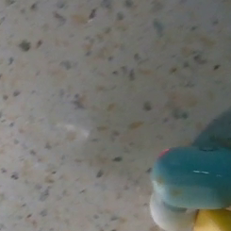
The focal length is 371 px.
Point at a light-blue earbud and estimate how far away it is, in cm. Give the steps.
Location: (199, 177)
Opposite edges: (178, 148), (206, 208)
Size in pixels = √((206 - 178)² + (208 - 148)²) = 66 px
Real size ≈ 1.6 cm
Depth = focal length · real size / size in pixels = 371 · 1.6 / 66 = 9.0 cm
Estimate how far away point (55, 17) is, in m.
0.105
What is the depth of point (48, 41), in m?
0.108
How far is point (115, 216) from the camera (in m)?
0.112
